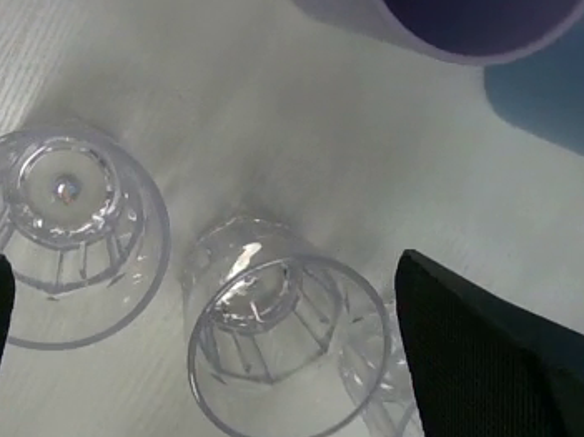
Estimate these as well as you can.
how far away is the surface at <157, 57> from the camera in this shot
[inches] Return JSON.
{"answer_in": 11.9}

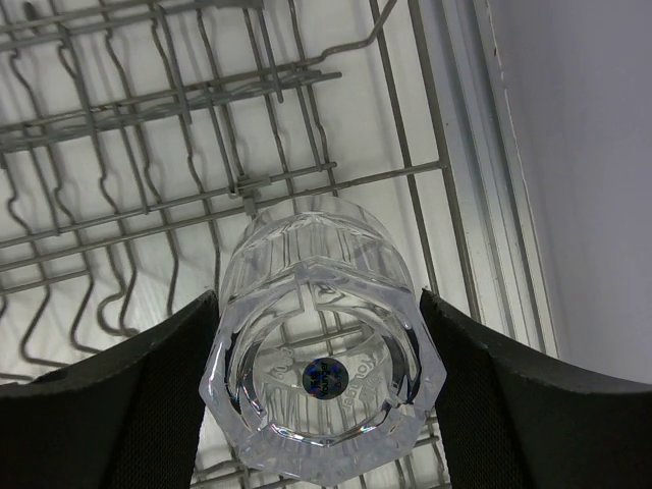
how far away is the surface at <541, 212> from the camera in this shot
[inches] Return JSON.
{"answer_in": 12.5}

